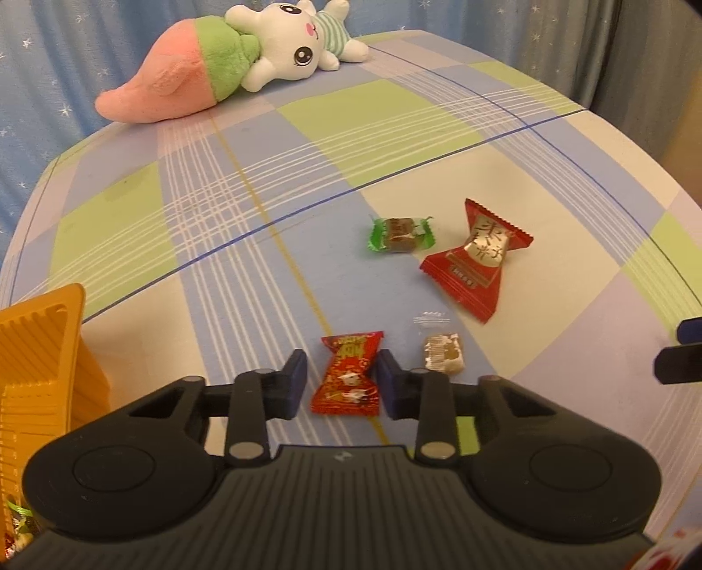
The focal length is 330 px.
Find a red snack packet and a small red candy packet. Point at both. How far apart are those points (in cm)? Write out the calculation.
Red snack packet: pixel (347, 390), depth ~ 14.9 cm
Small red candy packet: pixel (469, 272), depth ~ 17.5 cm
Gap in the image plane ~ 9.0 cm
Depth gap = 17.5 - 14.9 = 2.6 cm
Straight-line distance = sqrt(gap in the image plane**2 + depth gap**2) = sqrt(9.0**2 + 2.6**2) = 9.4 cm
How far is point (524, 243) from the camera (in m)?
0.184
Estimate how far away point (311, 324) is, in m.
0.187
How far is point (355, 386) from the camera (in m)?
0.149
